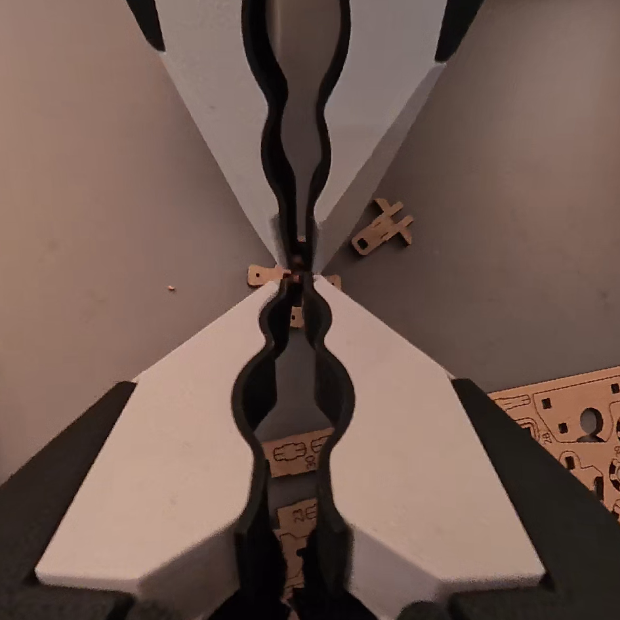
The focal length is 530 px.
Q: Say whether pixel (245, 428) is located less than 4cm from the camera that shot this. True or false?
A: False
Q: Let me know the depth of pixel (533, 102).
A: Pixel (533, 102) sits about 20.6cm away.
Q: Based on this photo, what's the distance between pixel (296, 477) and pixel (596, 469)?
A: It comes to 10.4cm.
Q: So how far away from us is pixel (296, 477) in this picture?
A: That's 15.4cm.
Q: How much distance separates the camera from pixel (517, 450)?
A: The camera is 8.1cm from pixel (517, 450).
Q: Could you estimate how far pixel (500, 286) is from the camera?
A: Roughly 18.6cm.
